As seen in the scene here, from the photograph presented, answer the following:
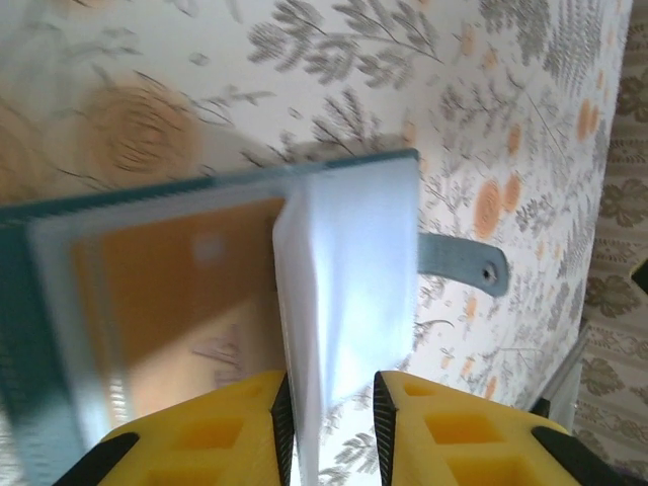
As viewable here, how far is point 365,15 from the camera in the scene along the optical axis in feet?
0.48

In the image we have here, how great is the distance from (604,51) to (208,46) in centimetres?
44.9

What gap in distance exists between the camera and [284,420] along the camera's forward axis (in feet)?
0.27

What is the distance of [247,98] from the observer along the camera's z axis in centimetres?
11.9

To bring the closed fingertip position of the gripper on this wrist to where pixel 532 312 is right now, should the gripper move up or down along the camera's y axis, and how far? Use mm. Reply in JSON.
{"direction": "down", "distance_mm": 31}

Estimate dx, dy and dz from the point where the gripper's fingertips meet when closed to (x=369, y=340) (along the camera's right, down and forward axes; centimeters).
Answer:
(1.6, 0.7, 7.3)

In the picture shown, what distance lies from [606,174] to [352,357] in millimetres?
559

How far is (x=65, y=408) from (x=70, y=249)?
0.123 feet

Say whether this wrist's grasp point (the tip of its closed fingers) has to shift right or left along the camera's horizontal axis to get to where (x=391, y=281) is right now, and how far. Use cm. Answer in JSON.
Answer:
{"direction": "right", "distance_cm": 2.5}

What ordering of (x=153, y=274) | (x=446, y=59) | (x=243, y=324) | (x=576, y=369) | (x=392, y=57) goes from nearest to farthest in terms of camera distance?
(x=153, y=274) → (x=243, y=324) → (x=392, y=57) → (x=446, y=59) → (x=576, y=369)

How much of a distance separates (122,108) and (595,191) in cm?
54.0

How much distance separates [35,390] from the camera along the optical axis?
0.09 meters

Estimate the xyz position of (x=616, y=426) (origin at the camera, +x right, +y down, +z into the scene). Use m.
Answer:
(0.453, 0.287, 0.613)

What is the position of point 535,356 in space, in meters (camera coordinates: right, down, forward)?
(0.219, 0.120, 0.414)

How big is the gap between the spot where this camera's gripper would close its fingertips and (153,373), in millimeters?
48

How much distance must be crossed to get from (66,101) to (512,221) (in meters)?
0.29

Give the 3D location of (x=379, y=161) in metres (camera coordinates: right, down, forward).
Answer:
(0.021, -0.033, 0.157)

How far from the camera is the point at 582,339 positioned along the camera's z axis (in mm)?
593

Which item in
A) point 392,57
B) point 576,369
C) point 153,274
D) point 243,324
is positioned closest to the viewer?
point 153,274

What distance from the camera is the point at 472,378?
0.29 metres

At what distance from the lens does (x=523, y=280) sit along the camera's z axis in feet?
1.12

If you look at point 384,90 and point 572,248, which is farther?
point 572,248

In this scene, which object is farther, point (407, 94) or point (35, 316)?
point (407, 94)

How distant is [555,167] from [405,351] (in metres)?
0.26

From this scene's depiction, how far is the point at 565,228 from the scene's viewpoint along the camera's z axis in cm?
40.8

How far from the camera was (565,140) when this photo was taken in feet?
1.16

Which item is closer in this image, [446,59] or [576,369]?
[446,59]
